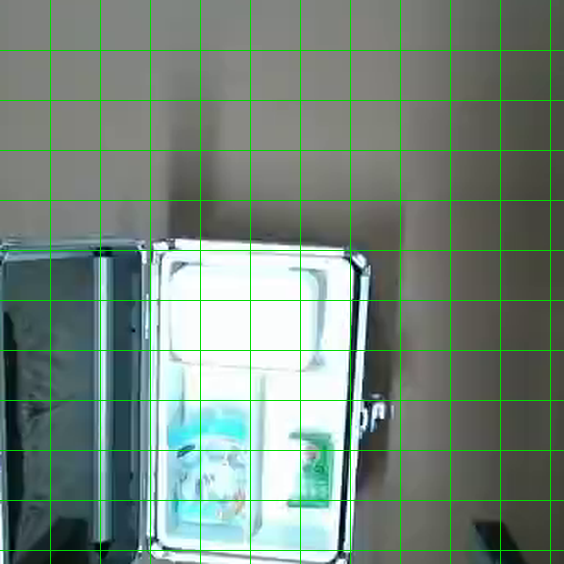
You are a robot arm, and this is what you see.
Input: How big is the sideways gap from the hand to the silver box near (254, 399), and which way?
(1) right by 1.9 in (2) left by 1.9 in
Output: (2)
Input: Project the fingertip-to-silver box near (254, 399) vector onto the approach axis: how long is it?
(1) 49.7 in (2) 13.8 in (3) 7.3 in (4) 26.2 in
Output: (2)
